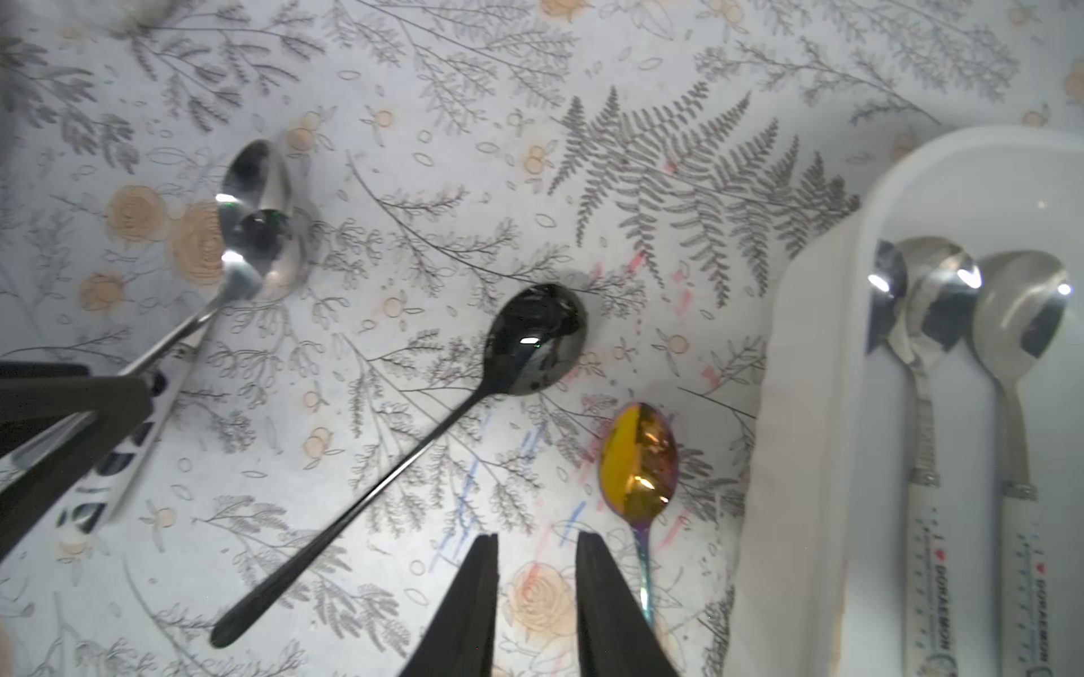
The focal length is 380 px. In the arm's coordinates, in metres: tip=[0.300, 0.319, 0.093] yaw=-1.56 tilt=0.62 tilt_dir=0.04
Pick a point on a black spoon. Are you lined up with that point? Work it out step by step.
Black spoon: pixel (540, 325)
Spot straight below the gripper: (542, 487)
Offset right in the image ≈ -0.001 m
Offset up in the image ≈ 0.065 m
Image right, in the arm's axes = (cos(yaw), sin(yaw)) = (cos(-1.56), sin(-1.56)) = (0.011, -1.000)
Image up, in the arm's axes = (-sin(yaw), cos(yaw)) = (1.000, 0.011)
Move = offset right × image right + offset up × image up = -0.001 × (0.011, -1.000) + 0.065 × (1.000, 0.011) = (0.065, 0.002) m
Target = tip + move = (0.300, 0.319) + (0.065, 0.002) = (0.365, 0.321) m
Length of the move = √(0.065² + 0.002²) = 0.065 m
Lined up (within 0.02 m)? 0.065 ≥ 0.02, so no
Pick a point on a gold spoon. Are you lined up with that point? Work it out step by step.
Gold spoon: pixel (638, 466)
Spot straight below the gripper: (542, 487)
Offset right in the image ≈ 0.039 m
Offset up in the image ≈ 0.012 m
Image right, in the arm's axes = (cos(yaw), sin(yaw)) = (cos(-1.56), sin(-1.56)) = (0.011, -1.000)
Image up, in the arm's axes = (-sin(yaw), cos(yaw)) = (1.000, 0.011)
Move = offset right × image right + offset up × image up = 0.039 × (0.011, -1.000) + 0.012 × (1.000, 0.011) = (0.012, -0.039) m
Target = tip + move = (0.300, 0.319) + (0.012, -0.039) = (0.312, 0.280) m
Length of the move = √(0.012² + (-0.039)²) = 0.041 m
Lined up (within 0.02 m)? 0.041 ≥ 0.02, so no
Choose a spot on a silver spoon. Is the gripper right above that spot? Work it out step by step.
Silver spoon: pixel (943, 271)
Spot straight below the gripper: (542, 487)
Offset right in the image ≈ 0.163 m
Offset up in the image ≈ 0.086 m
Image right, in the arm's axes = (cos(yaw), sin(yaw)) = (cos(-1.56), sin(-1.56)) = (0.011, -1.000)
Image up, in the arm's axes = (-sin(yaw), cos(yaw)) = (1.000, 0.011)
Move = offset right × image right + offset up × image up = 0.163 × (0.011, -1.000) + 0.086 × (1.000, 0.011) = (0.088, -0.162) m
Target = tip + move = (0.300, 0.319) + (0.088, -0.162) = (0.388, 0.157) m
Length of the move = √(0.088² + (-0.162)²) = 0.184 m
Lined up (within 0.02 m)? 0.184 ≥ 0.02, so no
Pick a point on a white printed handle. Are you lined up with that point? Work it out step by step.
White printed handle: pixel (927, 640)
Spot straight below the gripper: (542, 487)
Offset right in the image ≈ 0.156 m
Offset up in the image ≈ -0.052 m
Image right, in the arm's axes = (cos(yaw), sin(yaw)) = (cos(-1.56), sin(-1.56)) = (0.011, -1.000)
Image up, in the arm's axes = (-sin(yaw), cos(yaw)) = (1.000, 0.011)
Move = offset right × image right + offset up × image up = 0.156 × (0.011, -1.000) + (-0.052) × (1.000, 0.011) = (-0.050, -0.157) m
Target = tip + move = (0.300, 0.319) + (-0.050, -0.157) = (0.250, 0.162) m
Length of the move = √((-0.050)² + (-0.157)²) = 0.165 m
Lined up (within 0.02 m)? 0.165 ≥ 0.02, so no
